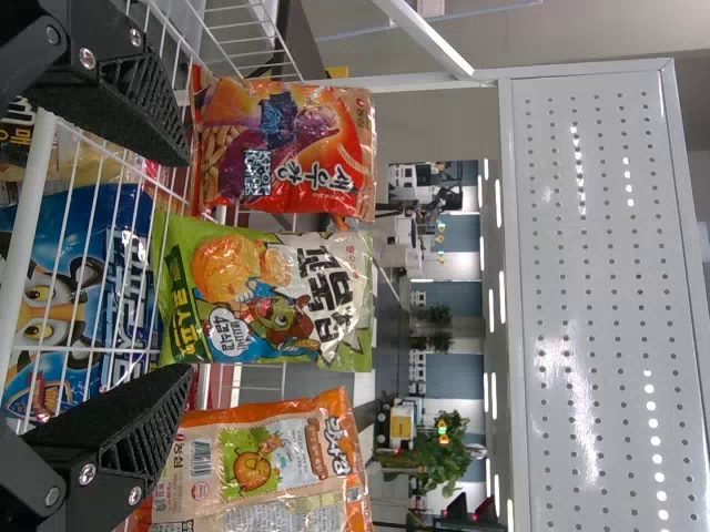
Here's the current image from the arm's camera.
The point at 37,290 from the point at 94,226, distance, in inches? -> Looks like 3 in.
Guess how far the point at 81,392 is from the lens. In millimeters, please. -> The camera is 436 mm from the point at 81,392.
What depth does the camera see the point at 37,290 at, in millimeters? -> Estimated at 437 mm.
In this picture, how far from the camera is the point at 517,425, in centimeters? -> Its depth is about 44 cm.
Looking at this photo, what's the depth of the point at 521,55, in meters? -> It's about 1.74 m away.
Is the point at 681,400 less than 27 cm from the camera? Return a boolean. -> false
